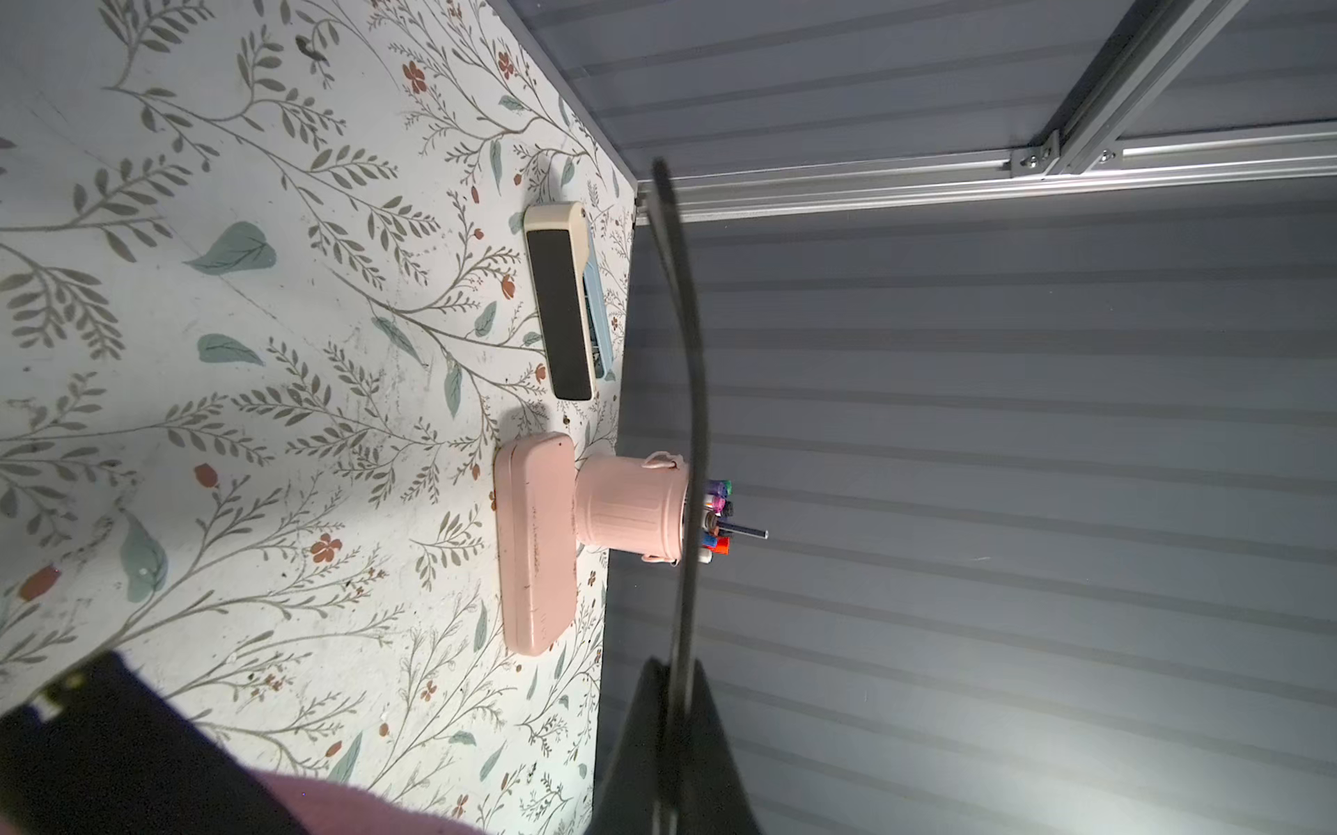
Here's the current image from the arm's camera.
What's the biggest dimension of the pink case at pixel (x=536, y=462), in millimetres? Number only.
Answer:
167
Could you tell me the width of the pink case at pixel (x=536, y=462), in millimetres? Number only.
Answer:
67
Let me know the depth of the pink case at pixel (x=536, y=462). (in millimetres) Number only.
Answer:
357
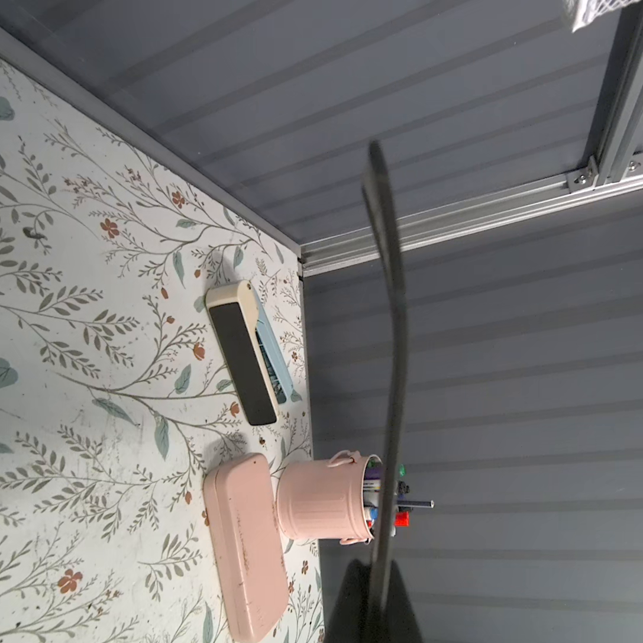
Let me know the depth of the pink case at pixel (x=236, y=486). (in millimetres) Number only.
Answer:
387
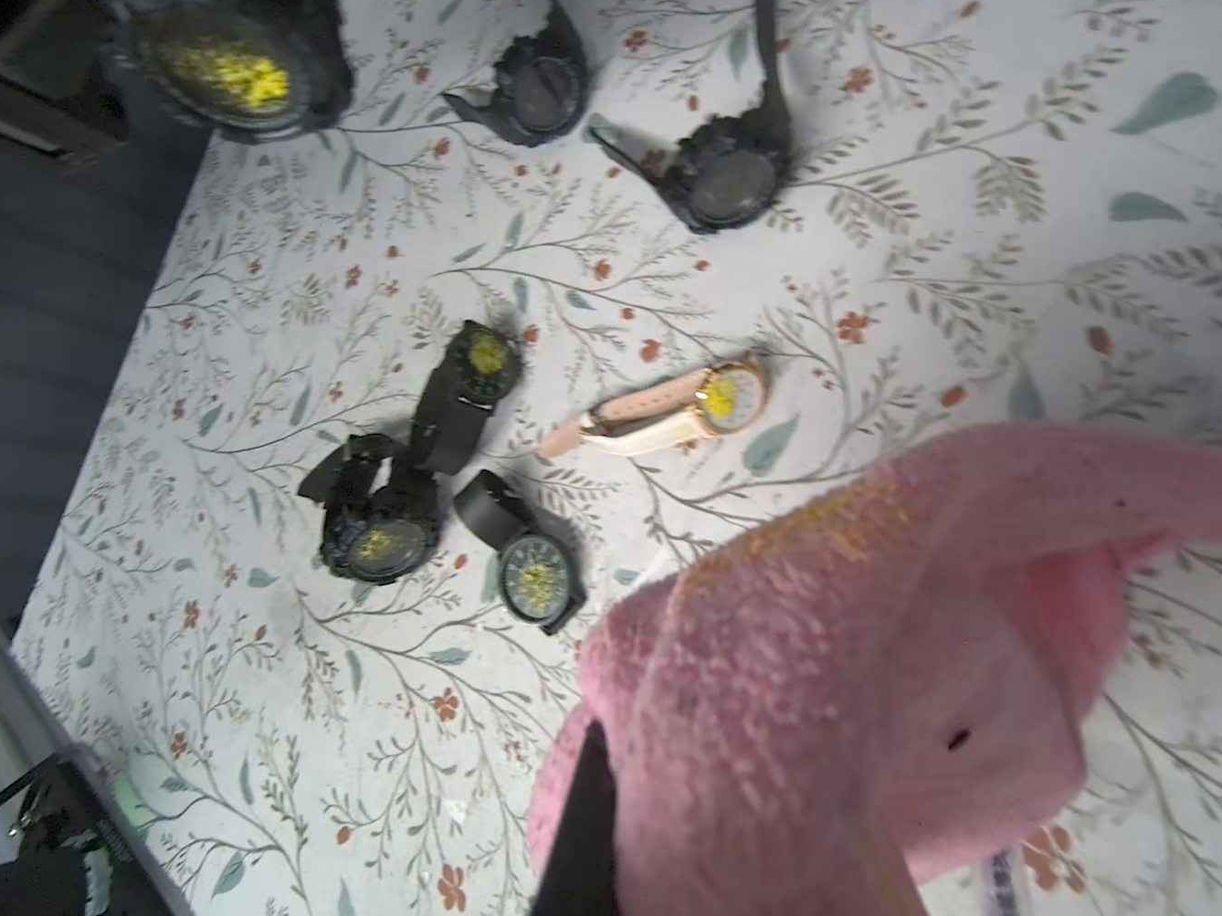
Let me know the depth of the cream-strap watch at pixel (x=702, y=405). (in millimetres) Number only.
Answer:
262
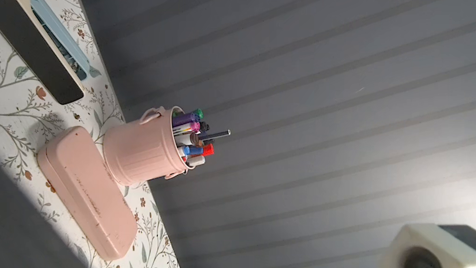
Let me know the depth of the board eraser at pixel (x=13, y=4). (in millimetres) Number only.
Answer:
323
